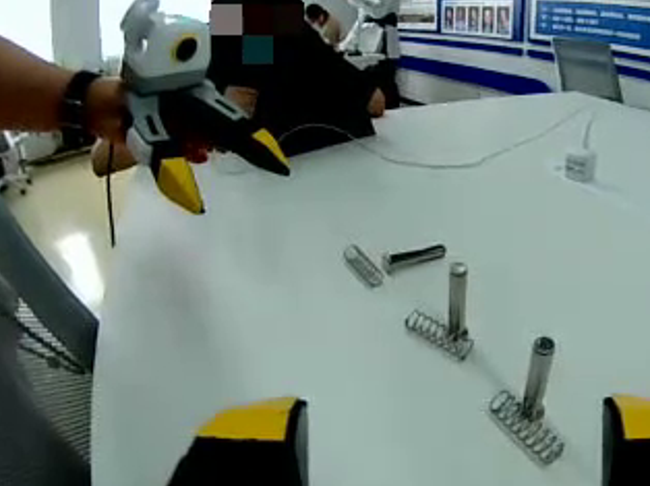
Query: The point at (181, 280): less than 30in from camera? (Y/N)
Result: Y
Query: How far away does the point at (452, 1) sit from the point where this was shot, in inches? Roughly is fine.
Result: approximately 127in
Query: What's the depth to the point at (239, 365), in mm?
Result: approximately 297mm
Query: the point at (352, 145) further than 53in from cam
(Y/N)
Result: N
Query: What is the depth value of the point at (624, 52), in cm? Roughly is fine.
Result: approximately 182cm
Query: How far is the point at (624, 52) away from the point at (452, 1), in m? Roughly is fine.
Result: approximately 1.83m
